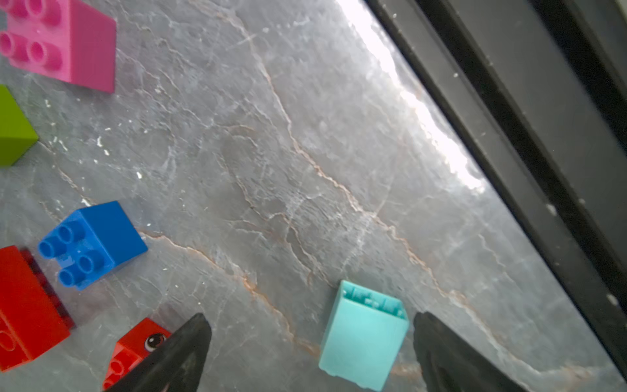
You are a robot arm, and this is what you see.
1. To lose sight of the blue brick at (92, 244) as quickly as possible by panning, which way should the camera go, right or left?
Right.
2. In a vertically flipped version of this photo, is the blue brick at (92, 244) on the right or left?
Left.
